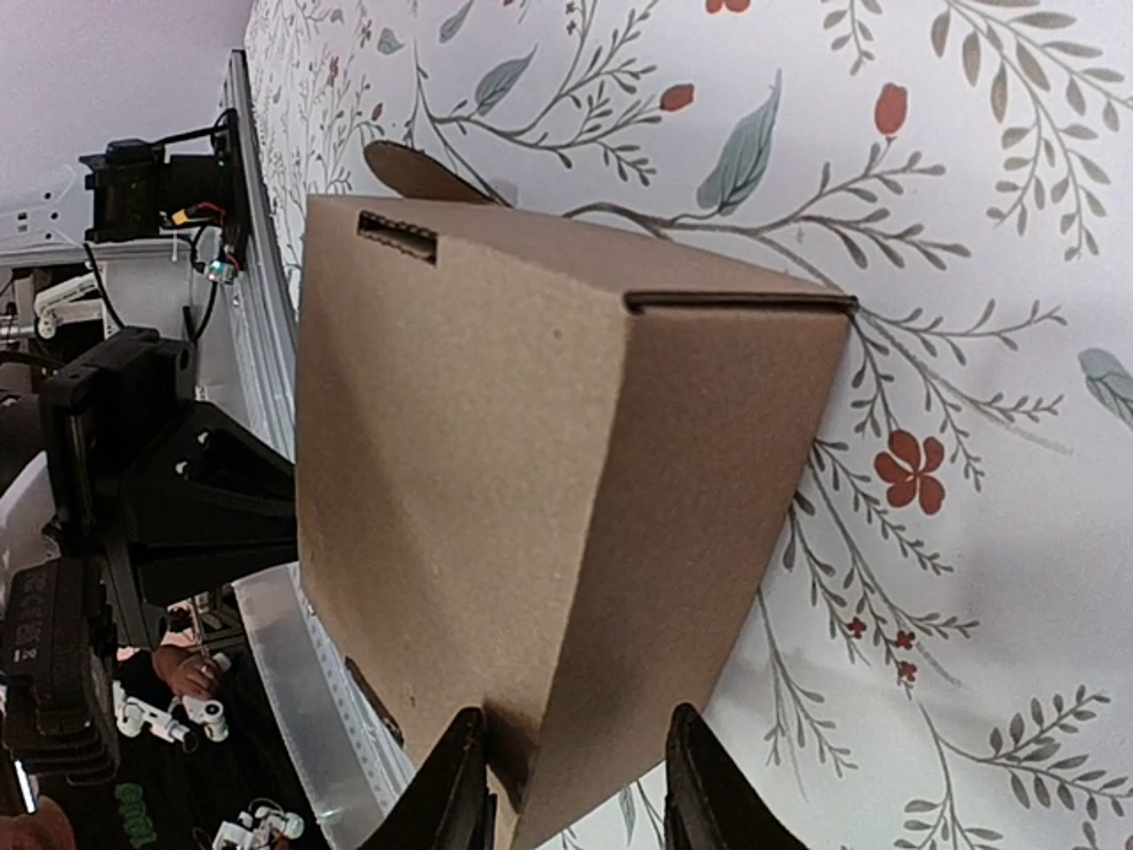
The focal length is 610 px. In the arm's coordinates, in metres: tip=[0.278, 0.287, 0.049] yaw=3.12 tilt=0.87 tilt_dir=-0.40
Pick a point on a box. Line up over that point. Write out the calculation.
Box: pixel (560, 415)
Where the gripper would land: (575, 733)
Error right in the image ≈ 0.013 m (measured in the arm's xy plane; from this camera angle, the point appears left of the landing spot)
Error up in the image ≈ 0.057 m
Image right, in the arm's axes = (cos(yaw), sin(yaw)) = (cos(3.12), sin(3.12)) = (-1.000, 0.022)
Image up, in the arm's axes = (-sin(yaw), cos(yaw)) = (-0.022, -1.000)
Move = error right × image right + error up × image up = 0.013 × (-1.000, 0.022) + 0.057 × (-0.022, -1.000) = (-0.014, -0.057) m
New position = tip + move = (0.278, 0.287) + (-0.014, -0.057) = (0.264, 0.230) m
Distance to move = √((-0.014)² + (-0.057)²) = 0.059 m
Already lined up (within 0.02 m)? 0.059 ≥ 0.02, so no
